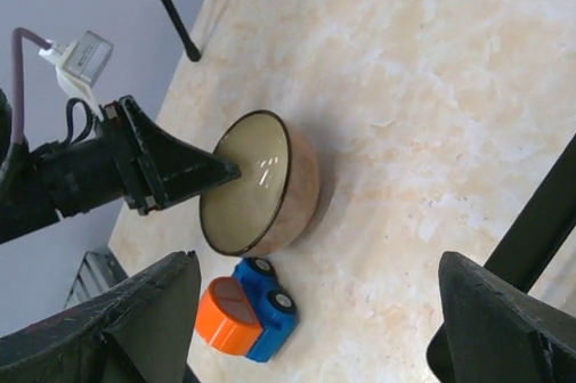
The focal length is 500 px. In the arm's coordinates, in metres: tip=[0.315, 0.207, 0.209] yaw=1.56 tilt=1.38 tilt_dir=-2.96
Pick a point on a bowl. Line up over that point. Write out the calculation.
Bowl: pixel (238, 213)
Spot straight below the gripper: (558, 333)
Error right in the image ≈ -0.250 m
Error up in the image ≈ 0.131 m
Image right, in the arm's axes = (cos(yaw), sin(yaw)) = (cos(1.56), sin(1.56)) = (0.011, 1.000)
Image up, in the arm's axes = (-sin(yaw), cos(yaw)) = (-1.000, 0.011)
Move = error right × image right + error up × image up = -0.250 × (0.011, 1.000) + 0.131 × (-1.000, 0.011) = (-0.134, -0.249) m
Goal = tip + move = (0.315, 0.207) + (-0.134, -0.249) = (0.181, -0.042) m
Distance to move = √((-0.134)² + (-0.249)²) = 0.283 m
Lined up already (within 0.02 m)? 0.283 ≥ 0.02, so no
